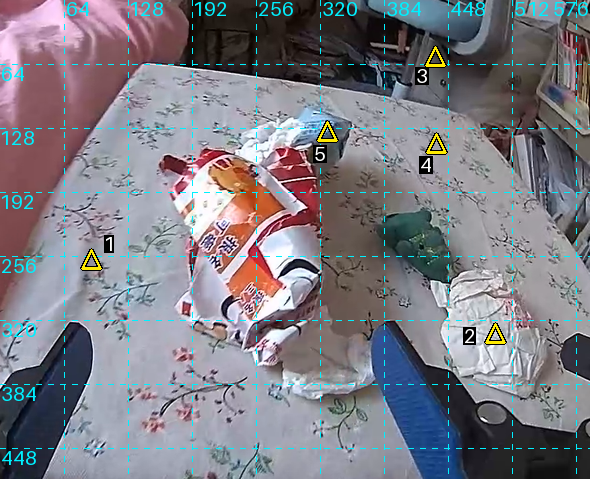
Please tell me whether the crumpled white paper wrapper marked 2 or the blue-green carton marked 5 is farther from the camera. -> The blue-green carton
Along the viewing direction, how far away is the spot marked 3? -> 50.6 inches
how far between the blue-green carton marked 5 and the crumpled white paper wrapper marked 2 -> 7.6 inches
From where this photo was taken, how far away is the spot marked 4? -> 19.4 inches
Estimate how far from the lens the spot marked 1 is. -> 9.4 inches
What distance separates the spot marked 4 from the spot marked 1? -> 16.5 inches
